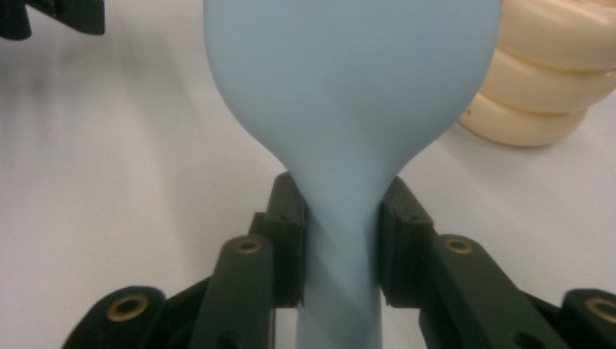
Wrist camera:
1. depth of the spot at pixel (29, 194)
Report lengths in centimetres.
~20.5 centimetres.
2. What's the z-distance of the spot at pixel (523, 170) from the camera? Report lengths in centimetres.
~22.5 centimetres.
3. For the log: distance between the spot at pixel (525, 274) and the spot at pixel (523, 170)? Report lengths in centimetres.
~8.1 centimetres.
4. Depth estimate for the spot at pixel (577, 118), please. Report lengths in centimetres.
~21.7 centimetres.
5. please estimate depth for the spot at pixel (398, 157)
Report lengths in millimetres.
~78 millimetres.
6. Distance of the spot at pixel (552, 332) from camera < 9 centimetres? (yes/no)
Yes.
